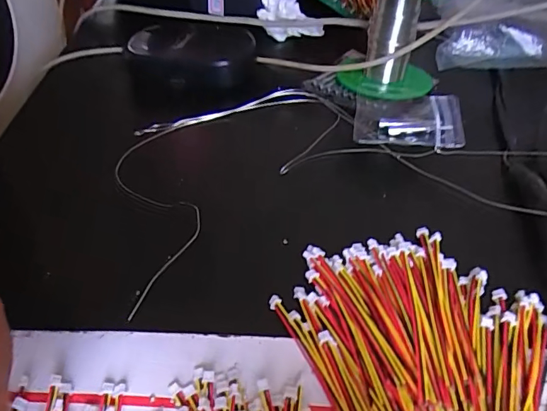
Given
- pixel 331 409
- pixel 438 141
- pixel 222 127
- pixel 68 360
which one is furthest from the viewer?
pixel 222 127

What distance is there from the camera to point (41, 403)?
0.195 m

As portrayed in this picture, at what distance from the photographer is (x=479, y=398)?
176mm

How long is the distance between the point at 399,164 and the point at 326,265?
0.336 ft

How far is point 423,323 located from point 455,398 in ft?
0.105

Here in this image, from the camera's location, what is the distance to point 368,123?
311 millimetres

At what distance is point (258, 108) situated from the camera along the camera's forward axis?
1.097 ft

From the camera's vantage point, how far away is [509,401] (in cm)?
17.6

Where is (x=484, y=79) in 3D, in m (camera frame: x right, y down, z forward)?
(0.152, -0.091, 0.343)

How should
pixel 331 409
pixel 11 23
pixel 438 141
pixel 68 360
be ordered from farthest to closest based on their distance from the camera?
pixel 11 23 > pixel 438 141 > pixel 68 360 > pixel 331 409

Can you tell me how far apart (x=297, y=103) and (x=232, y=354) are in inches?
7.69

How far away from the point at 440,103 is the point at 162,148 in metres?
0.193

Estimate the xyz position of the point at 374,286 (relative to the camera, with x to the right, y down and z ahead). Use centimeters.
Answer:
(4.5, 3.6, 21.3)

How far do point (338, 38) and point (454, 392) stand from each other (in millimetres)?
279

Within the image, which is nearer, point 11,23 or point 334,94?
point 334,94

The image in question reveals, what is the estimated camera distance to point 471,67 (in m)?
0.338

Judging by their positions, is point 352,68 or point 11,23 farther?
point 11,23

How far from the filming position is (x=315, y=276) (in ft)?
0.718

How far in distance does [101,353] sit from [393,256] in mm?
139

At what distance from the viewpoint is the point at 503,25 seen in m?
0.311

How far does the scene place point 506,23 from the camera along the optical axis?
0.310 metres

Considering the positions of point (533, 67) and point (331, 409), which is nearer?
point (331, 409)

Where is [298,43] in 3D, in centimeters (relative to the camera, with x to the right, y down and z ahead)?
(2.1, -13.4, 39.3)
